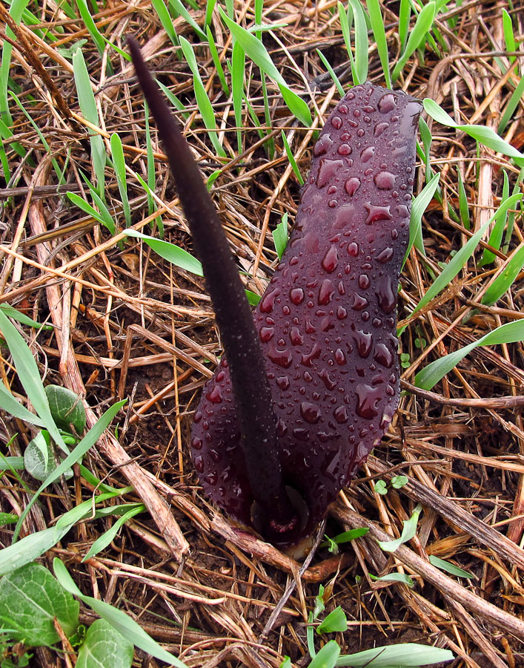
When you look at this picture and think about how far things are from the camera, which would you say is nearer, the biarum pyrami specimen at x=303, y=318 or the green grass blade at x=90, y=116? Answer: The biarum pyrami specimen, it seems.
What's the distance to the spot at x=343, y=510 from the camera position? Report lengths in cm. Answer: Close to 30.7 cm.
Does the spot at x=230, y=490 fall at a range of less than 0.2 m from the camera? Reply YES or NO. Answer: NO
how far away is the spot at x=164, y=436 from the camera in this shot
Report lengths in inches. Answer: 12.9 in, roughly.
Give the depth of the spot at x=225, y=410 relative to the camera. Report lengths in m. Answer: Depth: 0.297 m.
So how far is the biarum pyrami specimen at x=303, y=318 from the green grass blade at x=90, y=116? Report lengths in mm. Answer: That's roughly 126 mm.
